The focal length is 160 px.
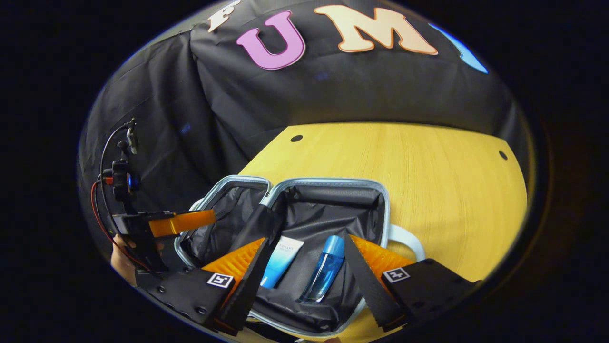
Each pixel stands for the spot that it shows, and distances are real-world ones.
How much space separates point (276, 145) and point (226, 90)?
1.564 feet

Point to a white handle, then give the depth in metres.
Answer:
(407, 238), 0.215 metres

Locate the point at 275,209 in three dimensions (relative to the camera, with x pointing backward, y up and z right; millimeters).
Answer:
(-333, -88, -66)

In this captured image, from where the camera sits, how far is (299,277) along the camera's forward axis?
232 millimetres

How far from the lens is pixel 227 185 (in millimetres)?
485

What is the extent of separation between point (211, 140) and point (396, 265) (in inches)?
38.16

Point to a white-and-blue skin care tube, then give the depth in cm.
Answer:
(282, 263), 25.7 cm

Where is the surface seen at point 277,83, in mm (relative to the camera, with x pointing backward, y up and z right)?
(-552, 458, -120)

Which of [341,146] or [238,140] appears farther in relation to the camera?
[238,140]

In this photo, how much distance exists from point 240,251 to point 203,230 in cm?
38.2

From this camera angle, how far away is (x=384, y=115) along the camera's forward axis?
0.519m

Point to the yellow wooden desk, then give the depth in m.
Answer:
[404, 162], 0.374 m

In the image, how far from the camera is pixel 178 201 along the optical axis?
0.694 m

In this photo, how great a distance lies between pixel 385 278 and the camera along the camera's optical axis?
2.34 inches

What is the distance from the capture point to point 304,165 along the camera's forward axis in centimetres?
50.6

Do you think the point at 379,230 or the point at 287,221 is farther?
the point at 287,221

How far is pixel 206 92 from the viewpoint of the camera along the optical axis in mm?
642

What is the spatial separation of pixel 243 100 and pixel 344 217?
0.782 metres

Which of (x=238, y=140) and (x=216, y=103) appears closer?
(x=216, y=103)

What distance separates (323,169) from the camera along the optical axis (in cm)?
46.1

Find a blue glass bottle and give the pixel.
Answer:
(326, 269)
